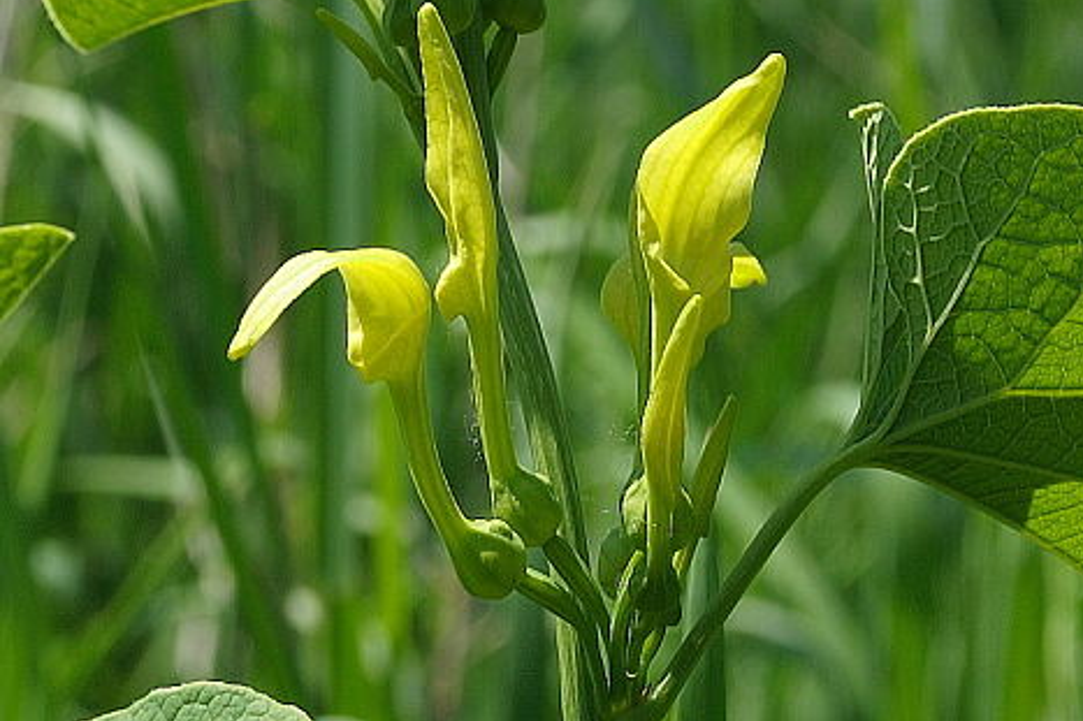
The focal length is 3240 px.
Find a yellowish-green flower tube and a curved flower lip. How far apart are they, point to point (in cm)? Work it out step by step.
Yellowish-green flower tube: pixel (474, 272), depth ≈ 27.7 cm
Curved flower lip: pixel (708, 191), depth ≈ 28.0 cm
Gap in the image plane ≈ 2.1 cm
Depth gap = 28.0 − 27.7 = 0.3 cm
Straight-line distance = √(gap in the image plane² + depth gap²) = √(2.1² + 0.3²) = 2.1 cm
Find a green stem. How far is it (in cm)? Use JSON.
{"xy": [541, 411], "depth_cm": 27.9}
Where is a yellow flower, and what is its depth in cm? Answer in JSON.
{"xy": [687, 265], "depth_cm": 28.3}
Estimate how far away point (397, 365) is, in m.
0.280
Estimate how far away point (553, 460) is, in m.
0.278
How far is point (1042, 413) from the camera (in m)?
0.288
